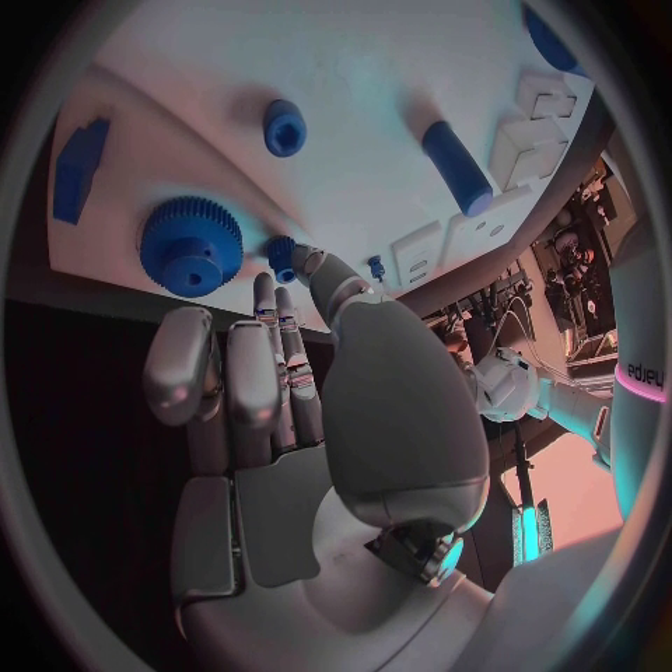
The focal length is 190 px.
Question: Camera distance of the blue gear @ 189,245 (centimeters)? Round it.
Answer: 7 cm.

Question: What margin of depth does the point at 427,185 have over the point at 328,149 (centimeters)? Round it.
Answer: 4 cm.

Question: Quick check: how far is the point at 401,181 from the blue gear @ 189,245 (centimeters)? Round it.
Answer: 12 cm.

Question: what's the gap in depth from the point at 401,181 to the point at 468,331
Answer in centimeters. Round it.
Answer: 108 cm.

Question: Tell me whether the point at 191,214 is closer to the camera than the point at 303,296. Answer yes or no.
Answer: Yes.

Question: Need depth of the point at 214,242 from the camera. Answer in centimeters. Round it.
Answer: 9 cm.

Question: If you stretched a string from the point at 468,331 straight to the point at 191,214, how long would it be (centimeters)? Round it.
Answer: 155 cm.

